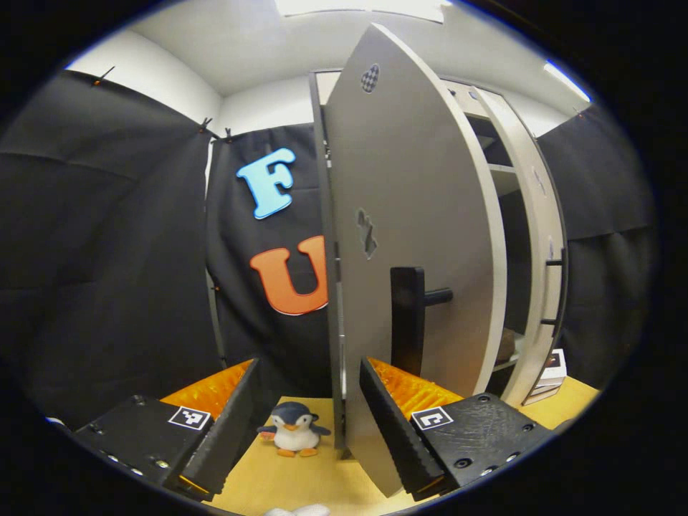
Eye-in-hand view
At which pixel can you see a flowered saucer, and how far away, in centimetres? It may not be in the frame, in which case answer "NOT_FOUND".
NOT_FOUND
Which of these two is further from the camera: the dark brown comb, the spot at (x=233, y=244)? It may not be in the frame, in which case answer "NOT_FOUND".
NOT_FOUND
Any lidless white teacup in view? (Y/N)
N
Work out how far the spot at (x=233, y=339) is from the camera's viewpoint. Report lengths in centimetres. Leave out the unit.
89.8
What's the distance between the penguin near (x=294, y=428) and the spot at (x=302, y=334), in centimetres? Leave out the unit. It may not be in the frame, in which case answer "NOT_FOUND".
50.6
